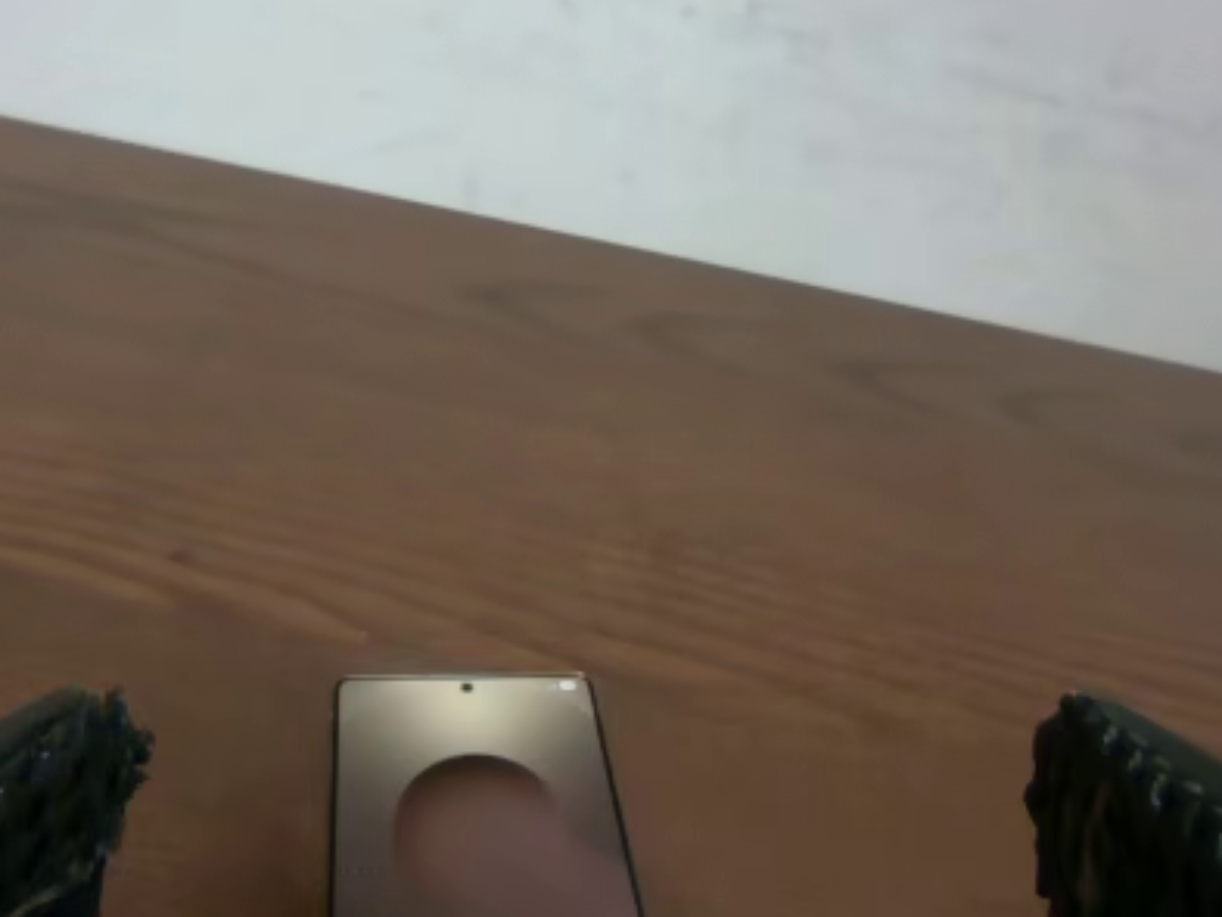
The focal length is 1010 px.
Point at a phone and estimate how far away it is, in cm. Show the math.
Position in the image: (477, 834)
Endpoints: (334, 814), (620, 814)
Apparent span = 620 - 334 = 286 px
True span ≈ 7.5 cm
Distance from the camera = focal length × true span / apparent span = 1010 × 7.5 / 286 = 26.5 cm
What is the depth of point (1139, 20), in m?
0.54
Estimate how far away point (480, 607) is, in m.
0.34
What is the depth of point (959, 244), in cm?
61.4
